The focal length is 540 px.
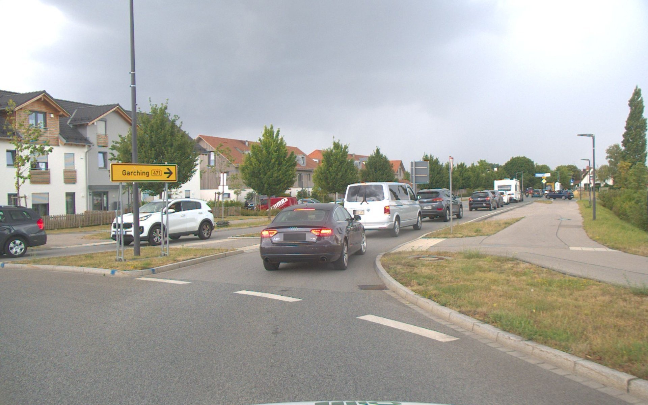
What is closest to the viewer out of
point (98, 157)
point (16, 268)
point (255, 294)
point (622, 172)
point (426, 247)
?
point (255, 294)

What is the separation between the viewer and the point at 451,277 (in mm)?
9735

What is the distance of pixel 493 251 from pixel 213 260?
7147 mm

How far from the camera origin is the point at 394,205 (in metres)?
19.7

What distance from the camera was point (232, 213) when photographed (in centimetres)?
5480

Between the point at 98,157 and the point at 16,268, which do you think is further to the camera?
the point at 98,157

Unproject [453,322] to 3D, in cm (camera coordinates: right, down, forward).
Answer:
(155, 147, 681)

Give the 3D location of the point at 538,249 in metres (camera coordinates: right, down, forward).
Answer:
(5.32, 1.22, 13.82)

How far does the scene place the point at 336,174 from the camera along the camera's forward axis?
51783mm

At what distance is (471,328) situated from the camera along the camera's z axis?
6.44 meters

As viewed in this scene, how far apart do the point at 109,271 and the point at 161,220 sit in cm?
829

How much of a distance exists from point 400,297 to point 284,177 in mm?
32589

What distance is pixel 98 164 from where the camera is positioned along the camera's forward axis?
44.7 meters

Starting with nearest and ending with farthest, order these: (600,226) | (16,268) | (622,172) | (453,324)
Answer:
(453,324)
(16,268)
(600,226)
(622,172)

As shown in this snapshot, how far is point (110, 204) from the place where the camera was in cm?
4577

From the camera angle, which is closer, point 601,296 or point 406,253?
point 601,296

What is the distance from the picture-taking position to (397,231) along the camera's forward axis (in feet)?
65.4

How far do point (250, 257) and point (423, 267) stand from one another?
5.51 metres

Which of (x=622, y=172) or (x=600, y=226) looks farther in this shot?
(x=622, y=172)

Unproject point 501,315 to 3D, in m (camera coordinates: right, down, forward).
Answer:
(2.07, 1.32, 6.54)

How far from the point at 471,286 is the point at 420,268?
232 centimetres

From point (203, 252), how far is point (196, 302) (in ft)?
24.5

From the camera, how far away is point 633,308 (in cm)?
687
